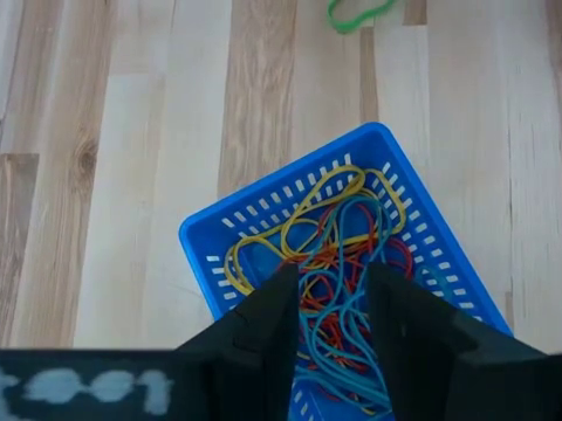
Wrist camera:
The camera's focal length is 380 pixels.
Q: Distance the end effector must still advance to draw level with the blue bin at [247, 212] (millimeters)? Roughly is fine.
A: 90
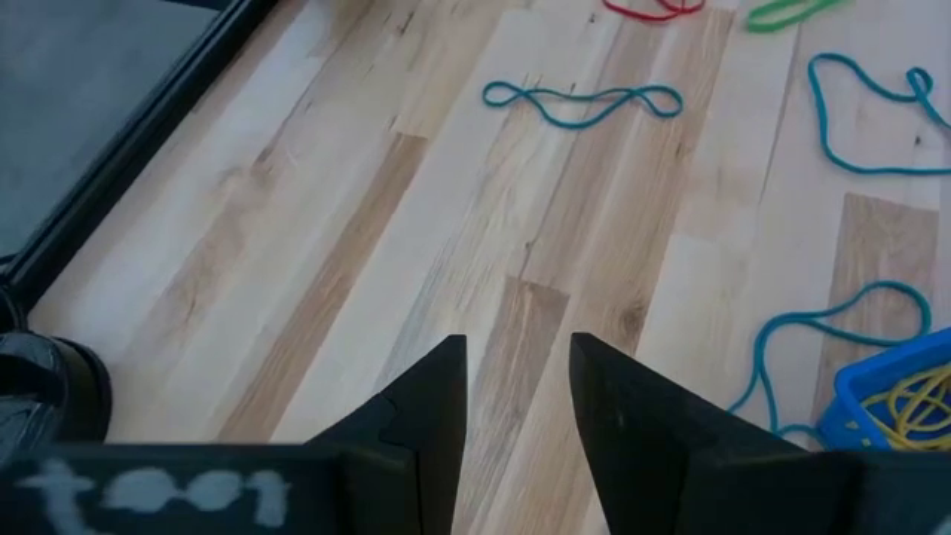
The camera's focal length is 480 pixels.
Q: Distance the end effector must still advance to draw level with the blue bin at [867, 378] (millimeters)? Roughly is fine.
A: 72
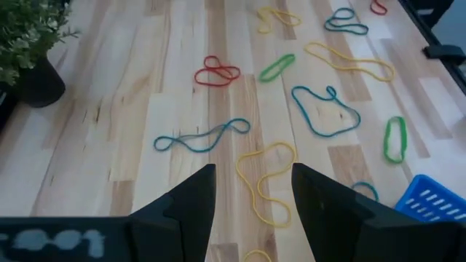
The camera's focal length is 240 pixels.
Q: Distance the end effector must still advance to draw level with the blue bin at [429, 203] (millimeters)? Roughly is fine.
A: 116
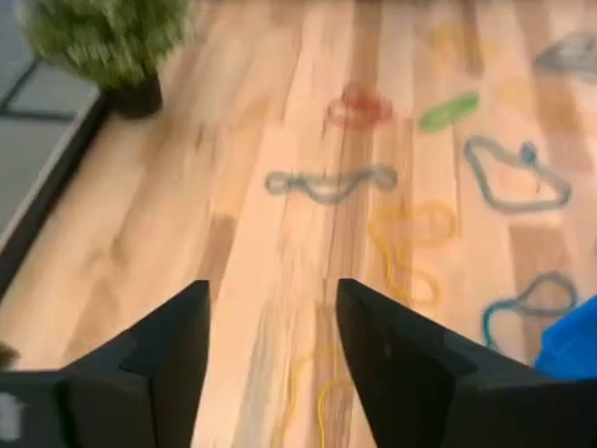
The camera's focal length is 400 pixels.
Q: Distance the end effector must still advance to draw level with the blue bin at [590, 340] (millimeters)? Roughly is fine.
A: 169
